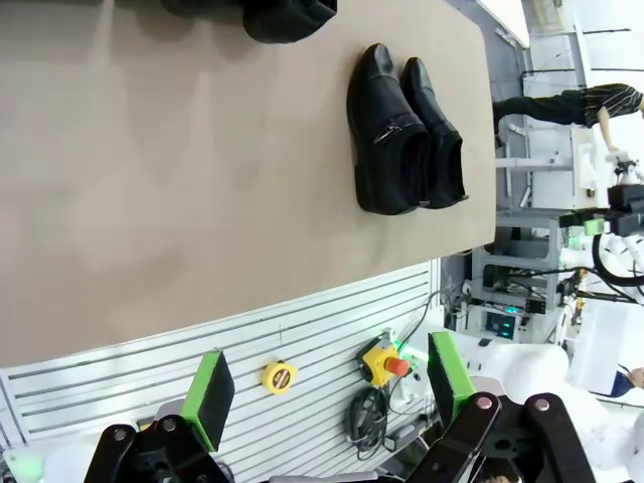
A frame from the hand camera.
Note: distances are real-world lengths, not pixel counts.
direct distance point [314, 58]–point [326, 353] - 55.3 centimeters
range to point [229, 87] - 39.7 centimeters
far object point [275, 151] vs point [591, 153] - Point [591, 153]
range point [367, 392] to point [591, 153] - 227.9 centimeters
